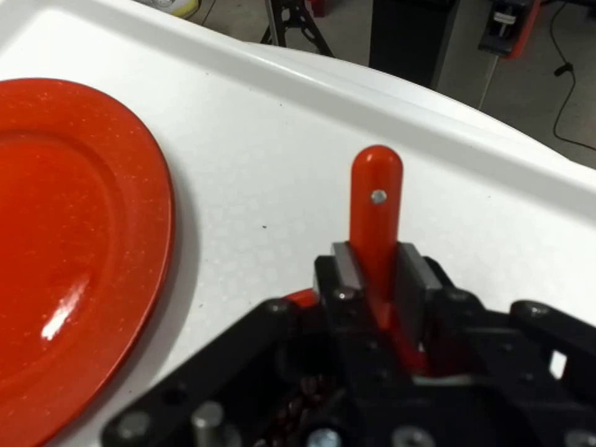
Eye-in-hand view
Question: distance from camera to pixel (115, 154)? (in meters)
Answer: 0.29 meters.

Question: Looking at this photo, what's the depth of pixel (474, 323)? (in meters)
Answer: 0.12 meters.

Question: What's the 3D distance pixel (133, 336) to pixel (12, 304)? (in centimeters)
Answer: 9 centimeters.

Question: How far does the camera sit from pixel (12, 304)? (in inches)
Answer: 11 inches.

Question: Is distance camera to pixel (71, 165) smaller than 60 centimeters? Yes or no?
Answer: Yes.

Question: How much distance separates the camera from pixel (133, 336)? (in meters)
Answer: 0.24 meters.

